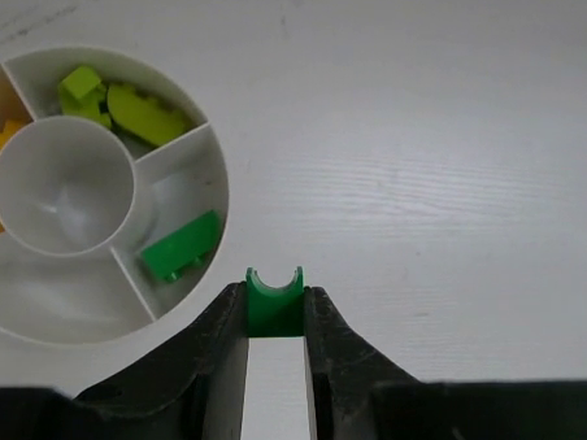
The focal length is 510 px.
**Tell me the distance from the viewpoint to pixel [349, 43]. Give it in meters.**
0.377 m

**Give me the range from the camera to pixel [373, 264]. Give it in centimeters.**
36.5 cm

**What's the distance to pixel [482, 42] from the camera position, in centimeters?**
39.5 cm

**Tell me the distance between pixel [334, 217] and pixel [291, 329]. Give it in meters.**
0.225 m

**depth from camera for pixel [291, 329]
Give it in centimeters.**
14.2 cm

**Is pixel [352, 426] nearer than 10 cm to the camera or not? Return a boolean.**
true

